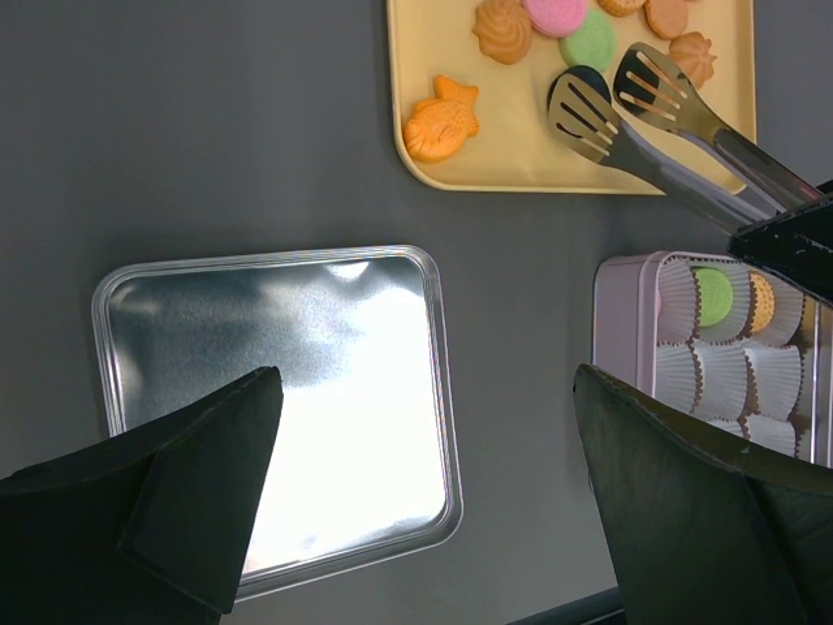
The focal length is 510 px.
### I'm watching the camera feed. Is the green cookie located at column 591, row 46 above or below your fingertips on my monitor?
Above.

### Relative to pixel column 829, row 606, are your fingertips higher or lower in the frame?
Higher.

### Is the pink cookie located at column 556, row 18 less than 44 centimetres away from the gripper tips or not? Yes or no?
Yes.

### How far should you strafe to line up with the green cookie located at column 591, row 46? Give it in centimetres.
11.3 centimetres right.

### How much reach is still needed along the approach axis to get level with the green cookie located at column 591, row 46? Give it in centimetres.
28.8 centimetres.

